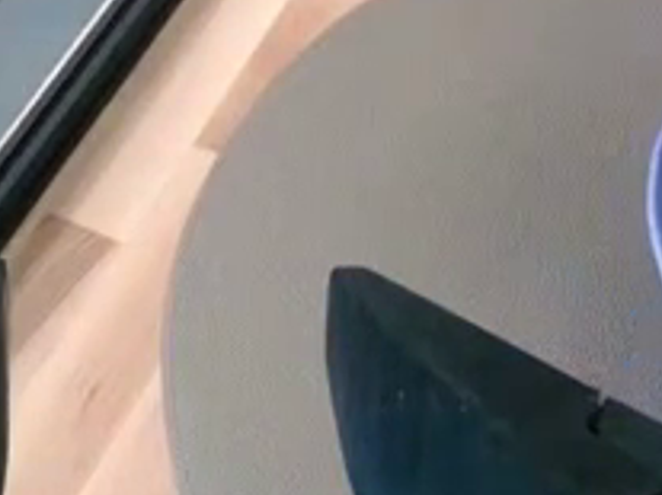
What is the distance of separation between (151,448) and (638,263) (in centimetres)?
17.7

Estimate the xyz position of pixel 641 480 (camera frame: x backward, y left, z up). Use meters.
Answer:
(-0.071, -0.018, -0.014)

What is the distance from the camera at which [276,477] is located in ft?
1.191

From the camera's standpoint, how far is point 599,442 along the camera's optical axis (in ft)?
0.250

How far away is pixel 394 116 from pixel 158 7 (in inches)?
5.34

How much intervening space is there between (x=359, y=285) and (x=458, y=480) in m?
0.027

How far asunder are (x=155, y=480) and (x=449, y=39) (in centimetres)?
21.8

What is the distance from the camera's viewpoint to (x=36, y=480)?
37.7cm

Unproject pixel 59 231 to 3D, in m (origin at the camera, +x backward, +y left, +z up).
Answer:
(-0.437, 0.116, 0.006)

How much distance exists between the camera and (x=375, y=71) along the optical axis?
1.473ft

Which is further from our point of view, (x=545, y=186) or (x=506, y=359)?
(x=545, y=186)

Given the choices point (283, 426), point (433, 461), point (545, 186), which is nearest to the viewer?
point (433, 461)

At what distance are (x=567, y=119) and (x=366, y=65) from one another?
85 mm

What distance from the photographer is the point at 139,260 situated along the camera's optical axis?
42.2cm

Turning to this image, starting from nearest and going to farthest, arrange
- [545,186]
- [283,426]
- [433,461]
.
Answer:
[433,461] < [283,426] < [545,186]

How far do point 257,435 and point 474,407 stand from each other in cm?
29.8

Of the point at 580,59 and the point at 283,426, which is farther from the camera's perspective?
the point at 580,59

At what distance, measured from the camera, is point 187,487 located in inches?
14.41

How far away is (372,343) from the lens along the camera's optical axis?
0.312ft

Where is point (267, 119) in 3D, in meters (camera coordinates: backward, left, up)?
(-0.446, 0.028, 0.055)

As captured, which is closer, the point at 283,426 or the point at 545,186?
the point at 283,426

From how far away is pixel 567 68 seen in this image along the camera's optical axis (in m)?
0.431

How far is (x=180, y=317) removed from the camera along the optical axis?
0.402 metres
